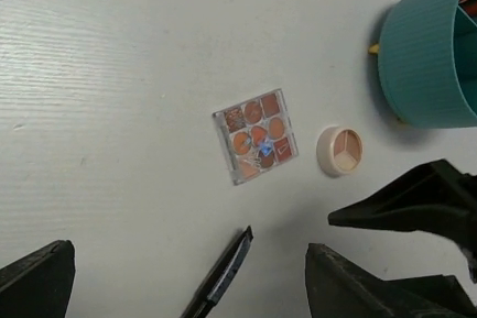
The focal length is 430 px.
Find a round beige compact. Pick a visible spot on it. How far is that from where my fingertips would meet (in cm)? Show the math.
Where the fingertips would meet: pixel (187, 252), depth ≈ 14.9 cm
Round beige compact: pixel (339, 146), depth ≈ 42.4 cm
Forward = object depth − fingertip depth = 42.4 − 14.9 = 27.5 cm
Right of the fingertips ≈ 13.9 cm
Down from the fingertips ≈ -7.2 cm
Distance = √(forward² + right² + down²) = √(27.5² + 13.9² + (-7.2)²) = 31.6 cm
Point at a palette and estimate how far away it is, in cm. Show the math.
Pixel: (253, 128)
Edges: (245, 101), (268, 170)
Size in the image = √((268 − 245)² + (170 − 101)²) = 73 px
Physical size ≈ 6.5 cm
Depth = focal length × physical size ÷ size in the image = 430 × 6.5 ÷ 73 = 38.3 cm
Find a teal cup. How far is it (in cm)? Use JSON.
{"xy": [450, 73], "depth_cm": 37.6}
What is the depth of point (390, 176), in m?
0.487
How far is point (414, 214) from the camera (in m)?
0.257
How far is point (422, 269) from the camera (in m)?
0.532
